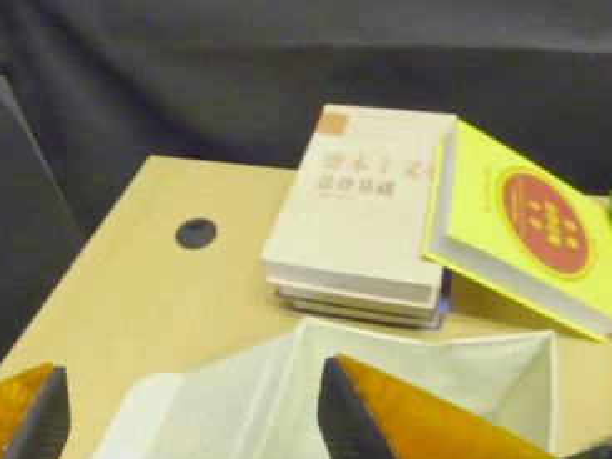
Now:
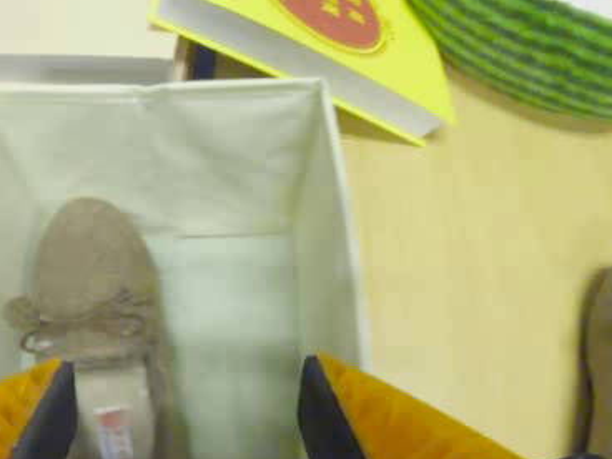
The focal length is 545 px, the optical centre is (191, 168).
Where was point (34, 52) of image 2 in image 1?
[331, 267]
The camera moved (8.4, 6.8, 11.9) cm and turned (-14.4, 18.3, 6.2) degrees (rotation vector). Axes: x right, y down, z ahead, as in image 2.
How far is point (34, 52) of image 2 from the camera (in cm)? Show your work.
Match in image 1: (331, 267)
Lens distortion: too large to triangulate
Depth ≈ 36.7 cm
